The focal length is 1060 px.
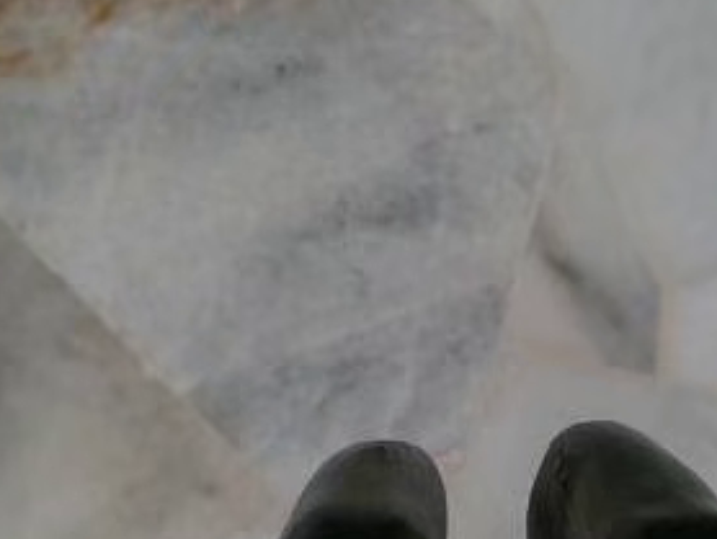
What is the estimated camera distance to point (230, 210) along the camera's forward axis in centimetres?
69.9

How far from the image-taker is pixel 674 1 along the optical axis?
2.410ft

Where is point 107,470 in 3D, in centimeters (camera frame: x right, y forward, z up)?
(-15.9, 66.3, -12.9)

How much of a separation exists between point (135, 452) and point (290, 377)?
109 millimetres

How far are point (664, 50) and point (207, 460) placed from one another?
0.411 m

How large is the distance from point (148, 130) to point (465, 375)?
263 millimetres

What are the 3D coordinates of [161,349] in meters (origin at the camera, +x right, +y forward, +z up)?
(-0.126, 0.679, -0.053)

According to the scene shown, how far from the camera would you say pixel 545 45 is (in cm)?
72.4

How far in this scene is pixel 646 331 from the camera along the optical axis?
0.679 meters

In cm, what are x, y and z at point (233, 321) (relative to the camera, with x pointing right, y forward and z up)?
(-8.0, 68.2, -3.5)

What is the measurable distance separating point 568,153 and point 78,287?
0.333 metres

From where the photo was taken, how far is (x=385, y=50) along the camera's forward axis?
0.723 m

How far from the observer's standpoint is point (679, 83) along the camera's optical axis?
71.9cm

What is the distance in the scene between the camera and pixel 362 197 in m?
0.699

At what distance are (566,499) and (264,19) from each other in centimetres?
67.5

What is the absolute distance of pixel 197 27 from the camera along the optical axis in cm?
72.8

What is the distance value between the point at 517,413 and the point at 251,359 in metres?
0.175

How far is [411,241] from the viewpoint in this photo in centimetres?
69.3
